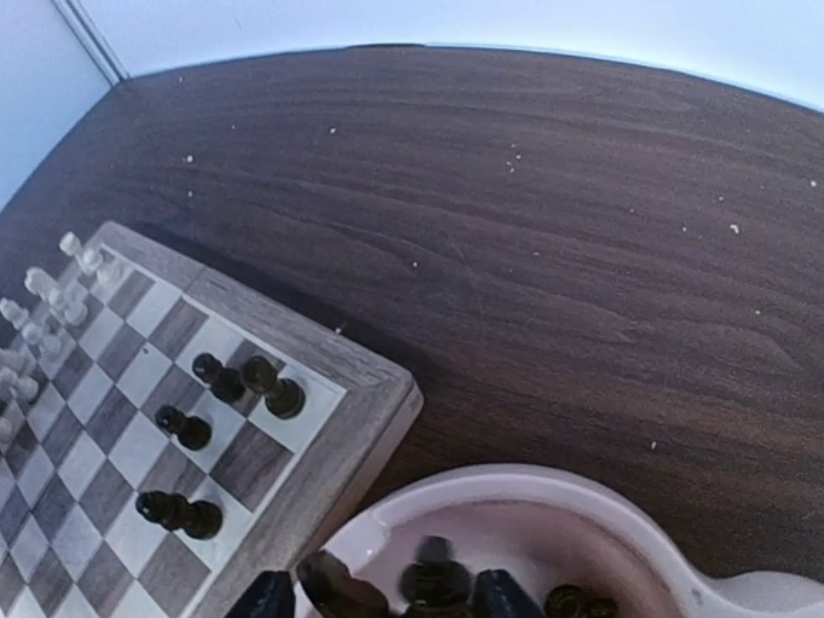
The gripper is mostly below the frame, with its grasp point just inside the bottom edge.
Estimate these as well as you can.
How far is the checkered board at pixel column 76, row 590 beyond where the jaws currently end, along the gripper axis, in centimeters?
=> approx. 5.5cm
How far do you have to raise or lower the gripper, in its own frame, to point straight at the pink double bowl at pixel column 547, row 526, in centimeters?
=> down 2.4cm
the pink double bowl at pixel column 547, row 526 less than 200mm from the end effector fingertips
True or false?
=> true
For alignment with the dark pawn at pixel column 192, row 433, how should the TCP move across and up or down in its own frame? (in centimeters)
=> left 8.1cm, down 3.0cm
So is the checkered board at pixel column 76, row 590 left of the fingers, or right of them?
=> left
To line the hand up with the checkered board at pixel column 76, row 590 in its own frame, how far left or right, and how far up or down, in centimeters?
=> left 14.8cm, down 9.9cm
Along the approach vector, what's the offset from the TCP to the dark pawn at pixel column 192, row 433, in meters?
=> approx. 0.101m
